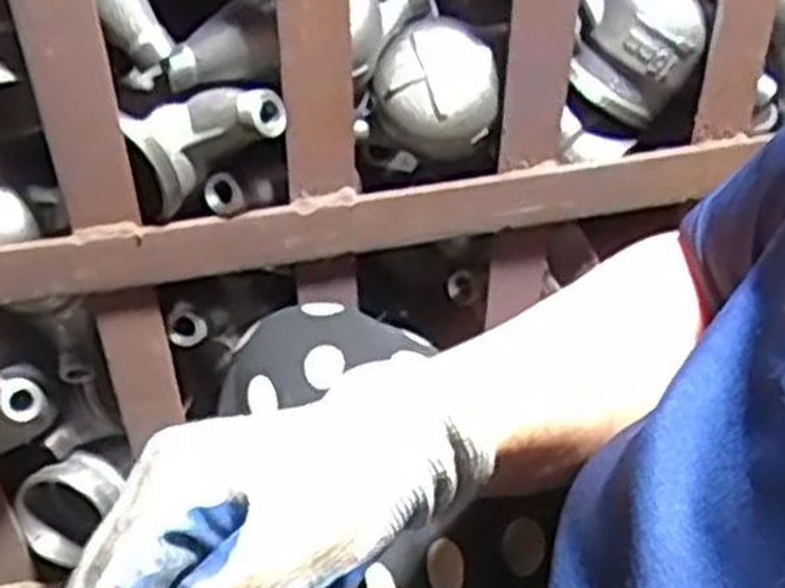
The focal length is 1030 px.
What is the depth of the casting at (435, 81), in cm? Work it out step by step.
Opposite edges: (438, 16), (438, 161)
Actual span: about 8.8 cm
Span in pixels = 161 - 16 = 145 px
Depth = focal length * actual span / span in pixels = 1030 * 8.8 / 145 = 62.5 cm
